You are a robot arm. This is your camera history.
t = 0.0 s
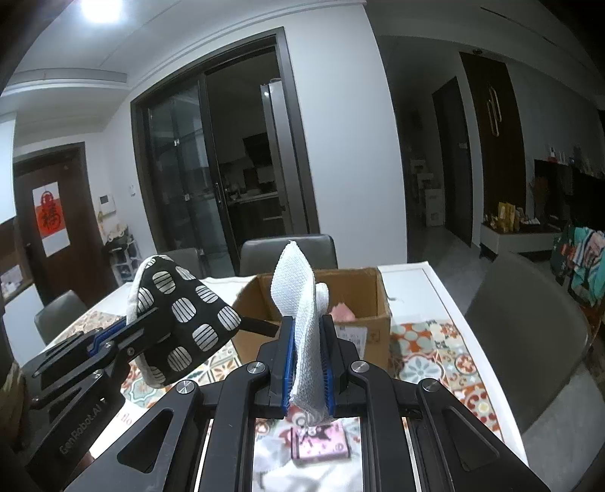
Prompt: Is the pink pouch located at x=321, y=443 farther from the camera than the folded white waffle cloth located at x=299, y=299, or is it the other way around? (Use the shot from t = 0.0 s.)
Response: the pink pouch

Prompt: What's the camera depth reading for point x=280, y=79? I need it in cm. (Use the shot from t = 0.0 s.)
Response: approx. 135 cm

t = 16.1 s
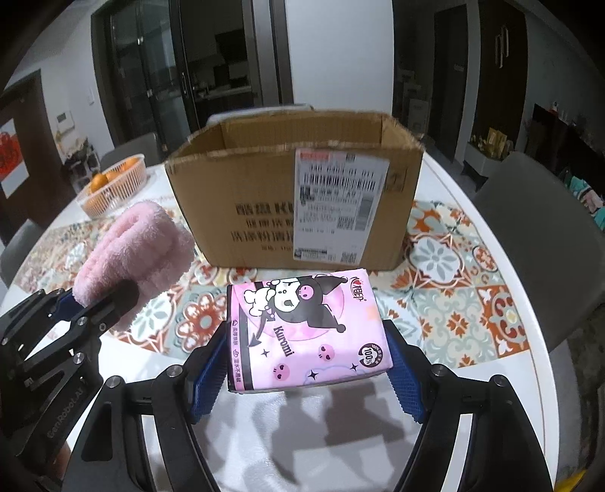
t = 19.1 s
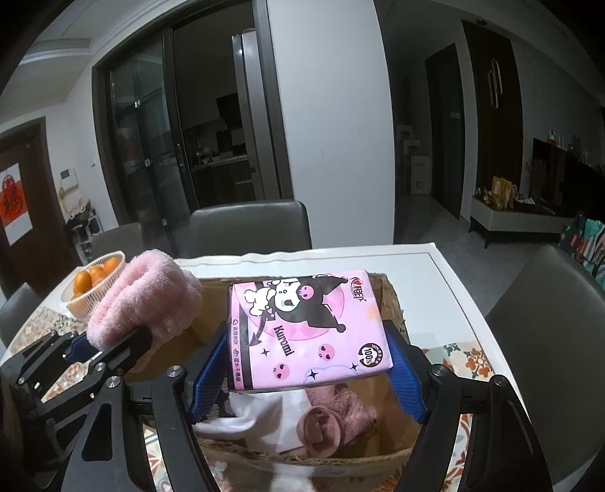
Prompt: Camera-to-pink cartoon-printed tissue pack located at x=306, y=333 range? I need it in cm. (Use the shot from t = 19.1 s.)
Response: approx. 9 cm

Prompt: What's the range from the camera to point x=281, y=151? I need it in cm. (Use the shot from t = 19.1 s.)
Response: approx. 118 cm

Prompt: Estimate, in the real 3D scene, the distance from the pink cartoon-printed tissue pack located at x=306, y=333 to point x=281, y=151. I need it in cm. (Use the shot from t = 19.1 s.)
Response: approx. 126 cm

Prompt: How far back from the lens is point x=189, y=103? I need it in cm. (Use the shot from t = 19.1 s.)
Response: approx. 267 cm

